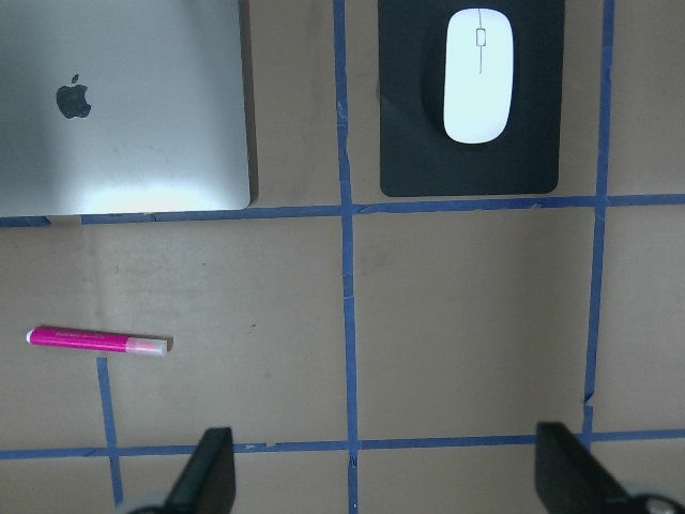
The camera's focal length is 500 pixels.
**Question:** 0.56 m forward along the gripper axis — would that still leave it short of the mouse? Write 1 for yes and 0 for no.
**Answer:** 0

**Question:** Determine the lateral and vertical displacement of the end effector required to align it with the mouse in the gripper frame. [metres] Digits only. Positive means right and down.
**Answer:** [0.101, -0.198]

